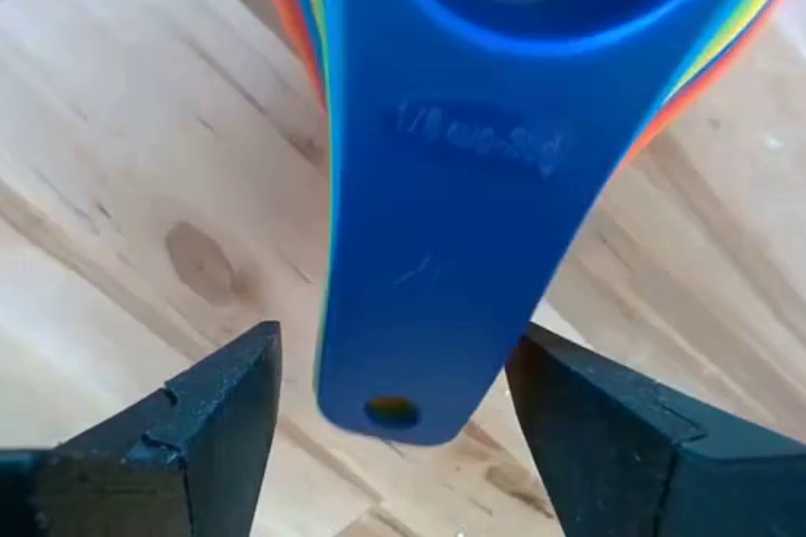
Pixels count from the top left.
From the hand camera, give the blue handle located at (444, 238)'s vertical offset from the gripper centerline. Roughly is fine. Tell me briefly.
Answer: 3 centimetres up in the tool frame.
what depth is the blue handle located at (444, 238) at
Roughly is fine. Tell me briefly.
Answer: Close to 8 centimetres.
